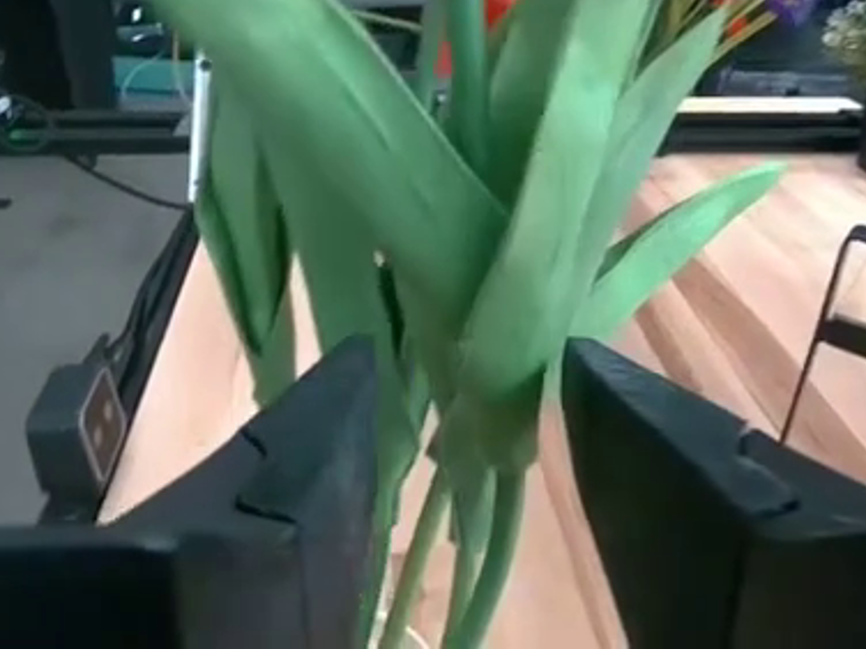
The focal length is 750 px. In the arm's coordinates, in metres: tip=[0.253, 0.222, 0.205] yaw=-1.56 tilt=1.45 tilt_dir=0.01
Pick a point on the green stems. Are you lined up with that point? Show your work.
Green stems: at (466, 284)
Spot straight below the gripper: (482, 360)
Offset right in the image ≈ -0.002 m
Offset up in the image ≈ 0.004 m
Image right, in the arm's axes = (cos(yaw), sin(yaw)) = (cos(-1.56), sin(-1.56)) = (0.011, -1.000)
Image up, in the arm's axes = (-sin(yaw), cos(yaw)) = (1.000, 0.011)
Move = offset right × image right + offset up × image up = -0.002 × (0.011, -1.000) + 0.004 × (1.000, 0.011) = (0.004, 0.002) m
New position = tip + move = (0.253, 0.222) + (0.004, 0.002) = (0.257, 0.224) m
Distance to move = √(0.004² + 0.002²) = 0.004 m
Lined up (within 0.02 m)? 0.004 < 0.02, so yes
